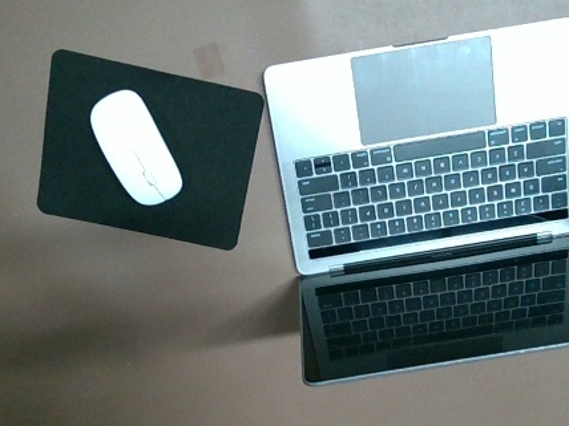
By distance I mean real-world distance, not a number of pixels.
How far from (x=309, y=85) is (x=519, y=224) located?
258 millimetres

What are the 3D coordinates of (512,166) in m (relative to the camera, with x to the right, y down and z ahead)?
(0.229, -0.046, 0.514)

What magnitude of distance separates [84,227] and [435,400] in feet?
1.405

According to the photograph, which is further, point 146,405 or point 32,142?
point 146,405

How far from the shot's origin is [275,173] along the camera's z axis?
0.524 metres

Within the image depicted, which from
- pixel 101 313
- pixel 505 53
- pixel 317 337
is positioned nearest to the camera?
pixel 317 337

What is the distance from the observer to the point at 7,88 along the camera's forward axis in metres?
0.512

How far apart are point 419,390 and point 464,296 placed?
0.606 ft

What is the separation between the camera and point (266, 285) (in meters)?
0.546

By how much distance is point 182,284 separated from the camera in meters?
0.546

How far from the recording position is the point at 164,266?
0.542 meters

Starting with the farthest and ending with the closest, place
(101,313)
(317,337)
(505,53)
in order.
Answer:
(101,313), (505,53), (317,337)

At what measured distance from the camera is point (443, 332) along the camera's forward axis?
0.384 metres

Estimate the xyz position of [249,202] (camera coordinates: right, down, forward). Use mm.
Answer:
(-35, -10, 530)

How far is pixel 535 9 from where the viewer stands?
49.3 cm

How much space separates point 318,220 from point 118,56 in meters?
0.249

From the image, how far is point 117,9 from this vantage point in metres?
0.498

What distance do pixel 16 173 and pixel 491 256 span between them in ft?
1.586

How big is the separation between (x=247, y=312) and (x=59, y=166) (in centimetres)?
24.2

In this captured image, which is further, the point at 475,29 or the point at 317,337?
the point at 475,29

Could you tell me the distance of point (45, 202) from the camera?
0.531 m

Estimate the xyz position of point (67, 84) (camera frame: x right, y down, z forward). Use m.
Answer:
(-0.209, -0.123, 0.510)
